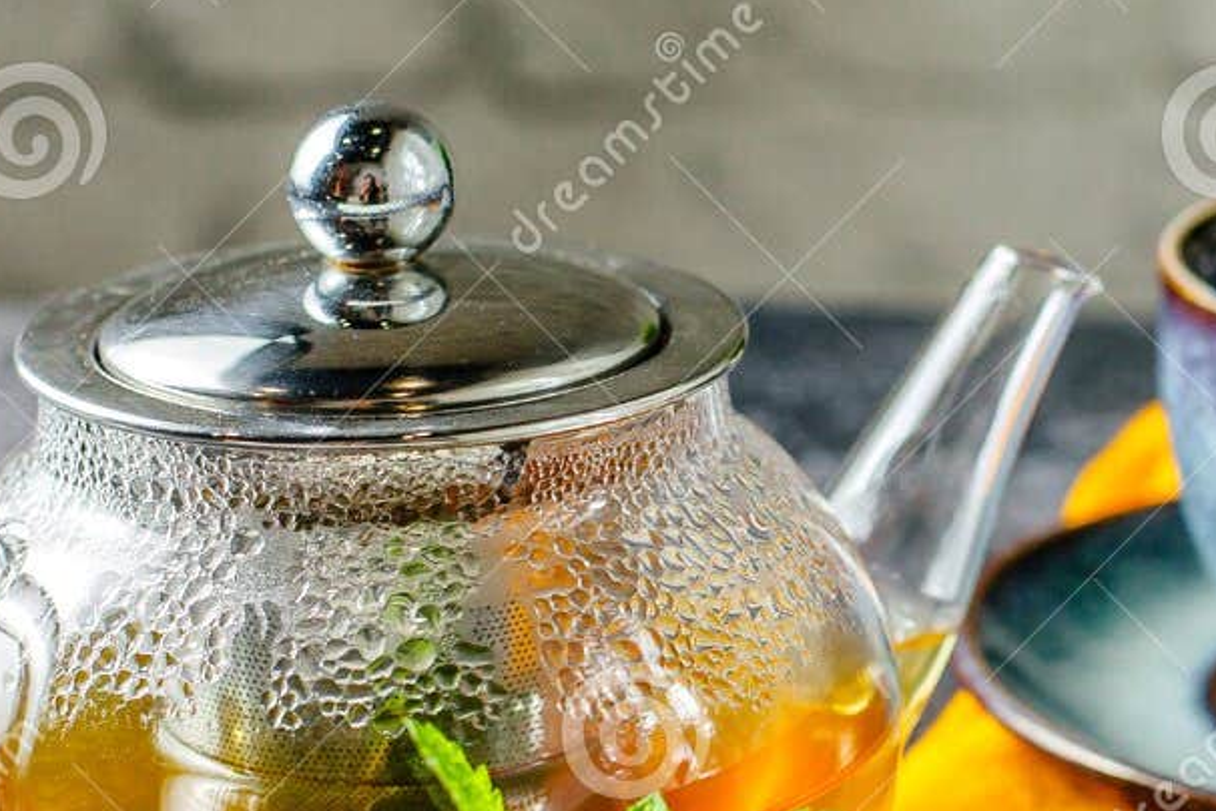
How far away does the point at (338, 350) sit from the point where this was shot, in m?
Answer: It's roughly 0.566 m from the lens.
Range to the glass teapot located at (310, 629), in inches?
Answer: It's roughly 22.5 in from the lens.
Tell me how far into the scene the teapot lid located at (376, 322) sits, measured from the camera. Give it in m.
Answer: Depth: 0.574 m.
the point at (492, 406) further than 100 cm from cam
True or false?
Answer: false
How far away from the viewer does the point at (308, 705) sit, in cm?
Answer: Maybe 56.7 cm.
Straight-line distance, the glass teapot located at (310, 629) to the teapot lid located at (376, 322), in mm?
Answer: 38 mm or so.
